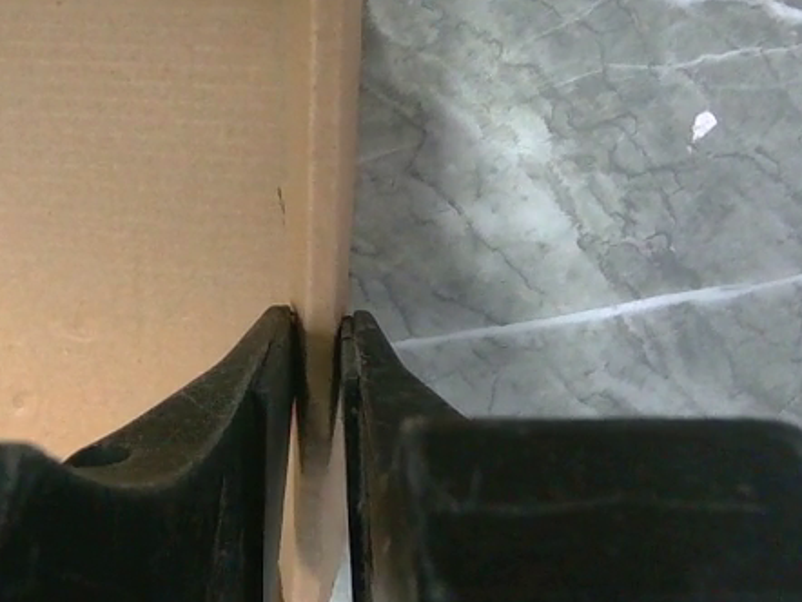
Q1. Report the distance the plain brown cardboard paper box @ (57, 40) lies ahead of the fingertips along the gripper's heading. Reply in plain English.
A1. In the gripper's forward direction, the gap from the tips to the plain brown cardboard paper box measures 0.044 m.

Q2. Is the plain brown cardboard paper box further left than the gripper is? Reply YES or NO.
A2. YES.

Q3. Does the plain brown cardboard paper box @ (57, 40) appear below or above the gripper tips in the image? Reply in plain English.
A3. In the image, the plain brown cardboard paper box @ (57, 40) is above the gripper tips.

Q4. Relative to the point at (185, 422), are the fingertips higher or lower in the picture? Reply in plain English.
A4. In the picture, the fingertips appear higher than the point at (185, 422).

